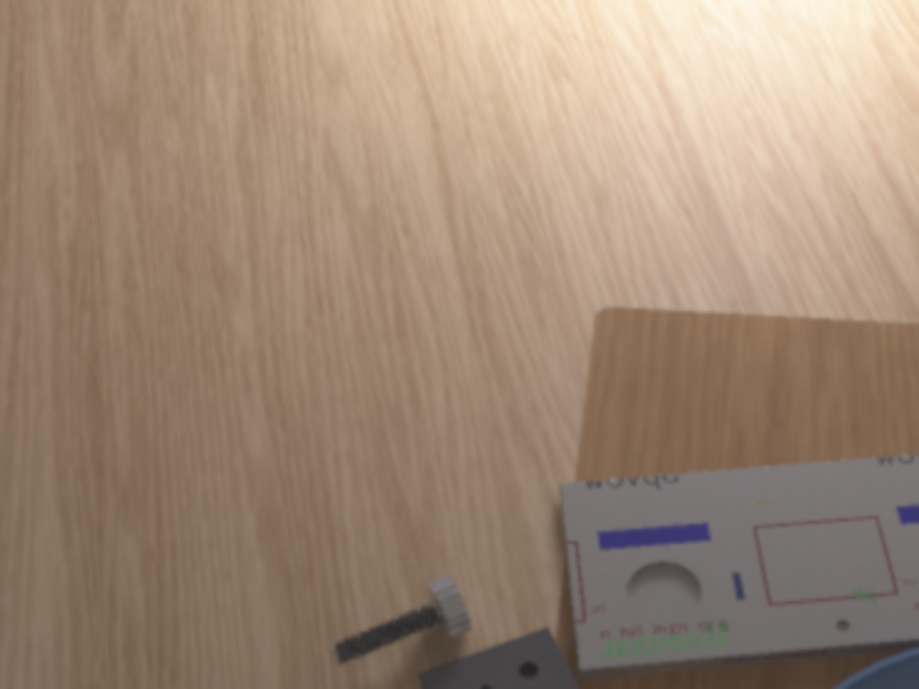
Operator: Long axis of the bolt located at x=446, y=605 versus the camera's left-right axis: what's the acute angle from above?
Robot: 24 deg
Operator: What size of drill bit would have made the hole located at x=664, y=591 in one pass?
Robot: 3.6 centimetres
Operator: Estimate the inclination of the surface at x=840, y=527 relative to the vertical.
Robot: 90 deg
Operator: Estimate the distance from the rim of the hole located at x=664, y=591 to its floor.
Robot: 0.3 centimetres
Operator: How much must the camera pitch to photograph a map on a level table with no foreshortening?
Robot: 44 deg
